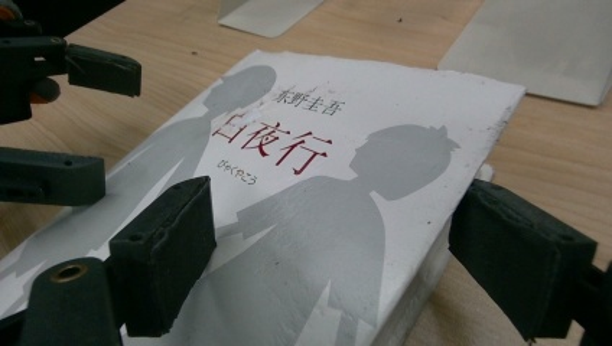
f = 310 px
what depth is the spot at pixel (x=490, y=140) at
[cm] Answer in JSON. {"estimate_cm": 9.0}
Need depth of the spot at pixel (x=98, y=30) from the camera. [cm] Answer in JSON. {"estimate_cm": 39.4}
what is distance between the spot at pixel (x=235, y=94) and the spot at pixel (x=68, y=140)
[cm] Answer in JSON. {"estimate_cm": 18.2}
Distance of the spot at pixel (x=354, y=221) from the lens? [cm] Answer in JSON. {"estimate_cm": 8.4}
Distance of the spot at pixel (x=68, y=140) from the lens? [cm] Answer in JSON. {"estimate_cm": 25.5}
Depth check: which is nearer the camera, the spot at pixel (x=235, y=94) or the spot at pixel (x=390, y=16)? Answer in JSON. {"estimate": "spot at pixel (x=235, y=94)"}
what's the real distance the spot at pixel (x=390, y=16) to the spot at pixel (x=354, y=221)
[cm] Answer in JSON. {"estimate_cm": 22.6}
